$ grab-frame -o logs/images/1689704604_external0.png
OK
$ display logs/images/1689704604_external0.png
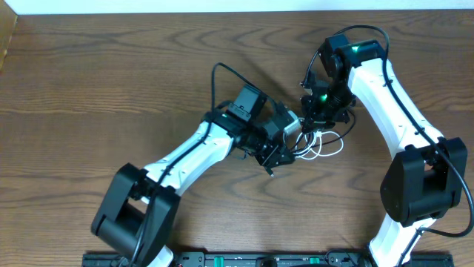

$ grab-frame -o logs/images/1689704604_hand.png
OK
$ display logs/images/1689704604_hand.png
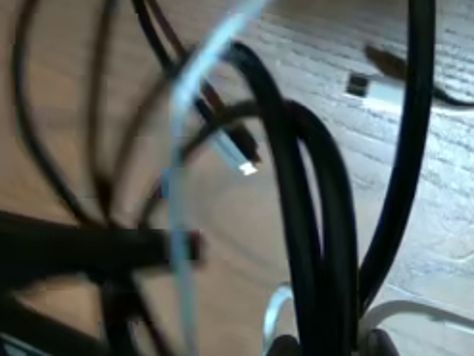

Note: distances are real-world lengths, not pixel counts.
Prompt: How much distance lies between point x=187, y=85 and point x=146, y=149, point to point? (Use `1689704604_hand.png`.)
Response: 52 mm.

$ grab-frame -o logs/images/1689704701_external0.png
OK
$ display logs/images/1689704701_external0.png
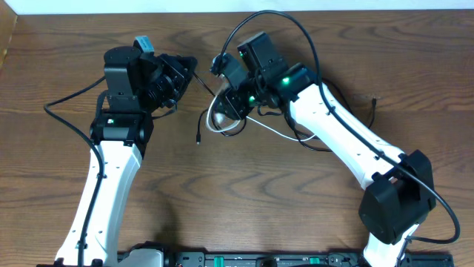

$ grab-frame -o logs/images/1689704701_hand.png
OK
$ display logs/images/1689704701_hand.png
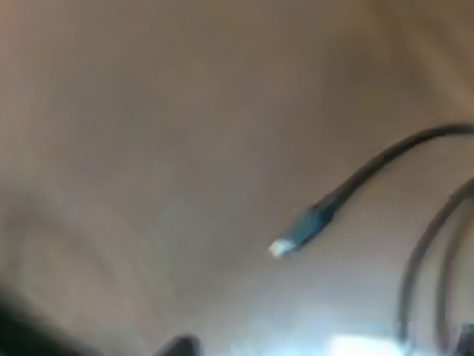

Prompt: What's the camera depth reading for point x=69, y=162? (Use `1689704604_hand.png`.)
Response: 313 mm.

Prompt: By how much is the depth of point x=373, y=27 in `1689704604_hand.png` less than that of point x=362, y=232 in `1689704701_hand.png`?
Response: 84 mm.

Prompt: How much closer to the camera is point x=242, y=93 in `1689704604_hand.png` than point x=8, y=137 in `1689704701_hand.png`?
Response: 155 mm.

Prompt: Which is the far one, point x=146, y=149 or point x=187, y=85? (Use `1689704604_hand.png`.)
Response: Point x=146, y=149.

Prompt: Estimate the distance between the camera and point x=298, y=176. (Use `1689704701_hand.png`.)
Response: 297 mm.

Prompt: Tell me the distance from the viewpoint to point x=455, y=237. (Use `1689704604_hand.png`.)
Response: 226 mm.

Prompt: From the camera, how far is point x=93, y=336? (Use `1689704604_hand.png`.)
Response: 413 mm.

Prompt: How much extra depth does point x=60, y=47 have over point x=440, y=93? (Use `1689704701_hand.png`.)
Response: 114 mm.

